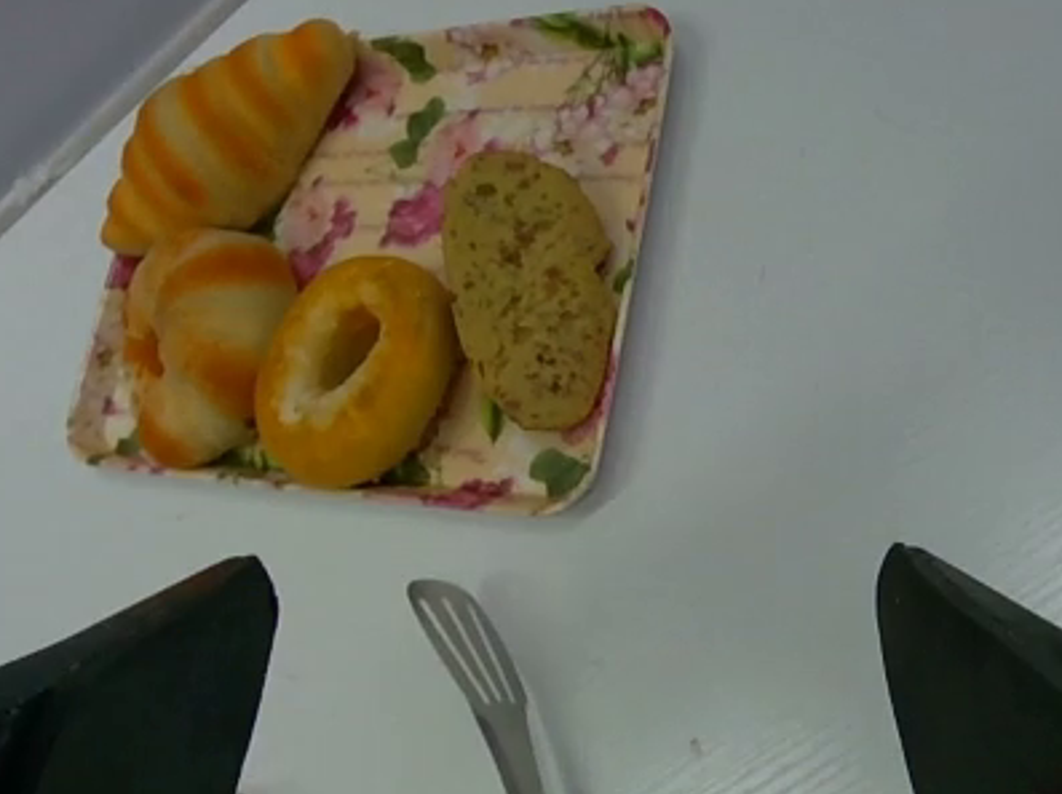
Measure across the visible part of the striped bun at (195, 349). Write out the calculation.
True size ≈ 10.5 cm
Edge pixels: (160, 462), (233, 230)
Size in the image = √((233 − 160)² + (462 − 230)²) = 243 px
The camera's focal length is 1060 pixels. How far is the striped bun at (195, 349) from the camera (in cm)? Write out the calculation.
Distance = focal length × true size ÷ size in the image = 1060 × 10.5 ÷ 243 = 45.8 cm
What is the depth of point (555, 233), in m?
0.393
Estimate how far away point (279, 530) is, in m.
0.452
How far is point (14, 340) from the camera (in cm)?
56.7
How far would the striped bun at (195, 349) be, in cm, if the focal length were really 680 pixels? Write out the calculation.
Distance = focal length × true size ÷ size in the image = 680 × 10.5 ÷ 243 = 29.4 cm
